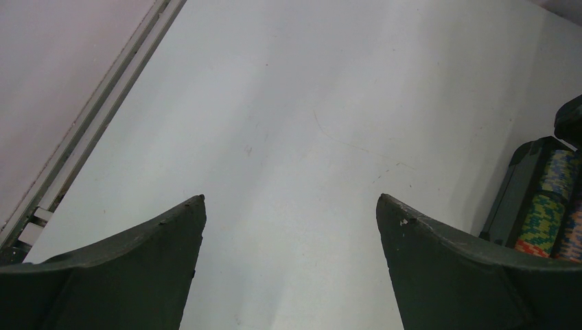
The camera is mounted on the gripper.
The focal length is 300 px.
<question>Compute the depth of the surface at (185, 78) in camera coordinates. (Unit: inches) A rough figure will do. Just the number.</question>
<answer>15</answer>
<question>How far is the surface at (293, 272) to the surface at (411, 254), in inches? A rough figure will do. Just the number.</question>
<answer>11</answer>
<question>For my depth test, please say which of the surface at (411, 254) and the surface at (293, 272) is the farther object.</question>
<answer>surface at (293, 272)</answer>
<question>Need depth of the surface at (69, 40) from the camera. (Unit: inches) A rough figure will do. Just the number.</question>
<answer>13</answer>
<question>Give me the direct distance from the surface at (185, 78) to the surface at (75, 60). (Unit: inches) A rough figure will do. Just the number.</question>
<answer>5</answer>
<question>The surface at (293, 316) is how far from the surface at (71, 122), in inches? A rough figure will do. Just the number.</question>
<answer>15</answer>
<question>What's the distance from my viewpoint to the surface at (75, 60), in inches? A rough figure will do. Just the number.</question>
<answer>14</answer>
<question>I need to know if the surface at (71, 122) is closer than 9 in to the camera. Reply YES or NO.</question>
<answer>NO</answer>
